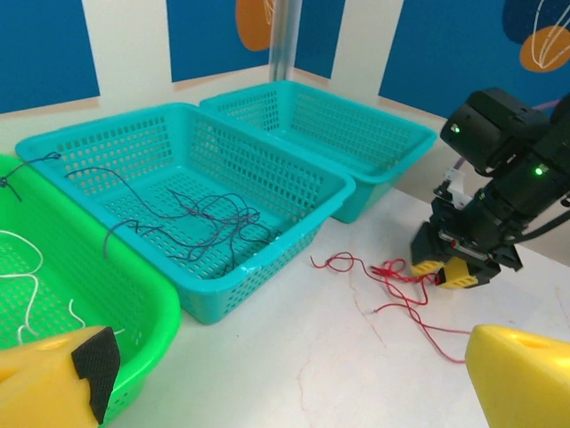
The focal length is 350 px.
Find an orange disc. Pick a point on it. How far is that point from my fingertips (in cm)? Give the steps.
Where the fingertips would meet: at (291, 344), depth ≈ 9.4 cm
Orange disc: at (550, 55), depth ≈ 49.1 cm
Ahead = object depth - fingertip depth = 49.1 - 9.4 = 39.7 cm
Right of the fingertips ≈ 37.4 cm
Down from the fingertips ≈ -25.8 cm
Distance = √(ahead² + right² + down²) = √(39.7² + 37.4² + (-25.8)²) = 60.3 cm
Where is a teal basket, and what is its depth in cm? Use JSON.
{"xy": [372, 144], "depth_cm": 67.7}
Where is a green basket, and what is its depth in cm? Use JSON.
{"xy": [118, 292], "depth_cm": 31.4}
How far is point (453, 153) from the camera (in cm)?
61.9
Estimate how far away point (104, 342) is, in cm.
8.9
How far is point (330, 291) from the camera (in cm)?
42.5
